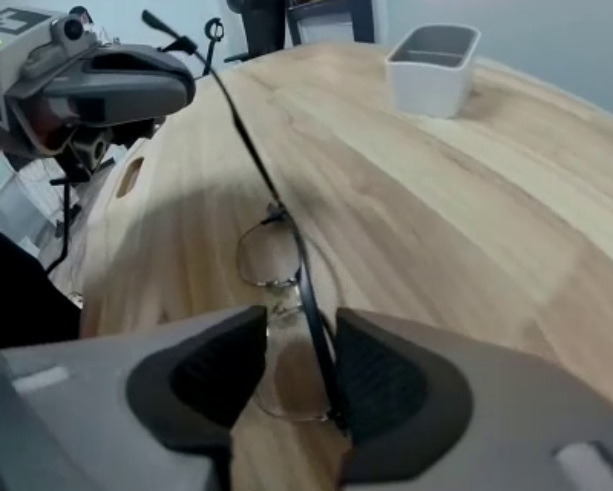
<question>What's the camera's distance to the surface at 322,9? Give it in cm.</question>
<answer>around 98.5 cm</answer>
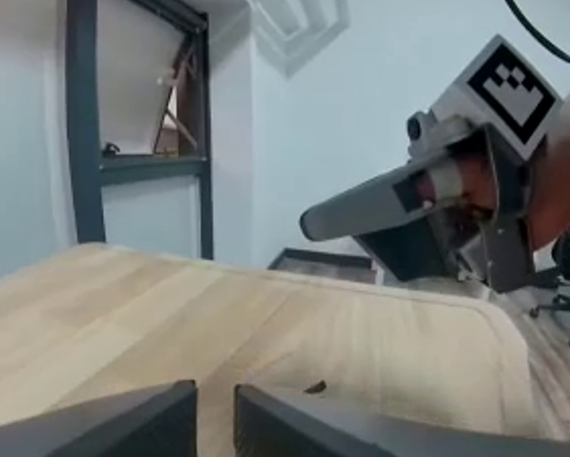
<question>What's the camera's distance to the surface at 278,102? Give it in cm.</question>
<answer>around 230.4 cm</answer>
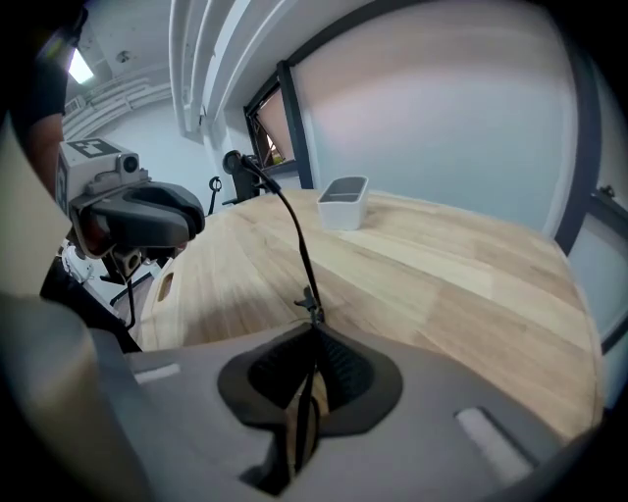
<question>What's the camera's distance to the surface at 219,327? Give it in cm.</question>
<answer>around 15.4 cm</answer>
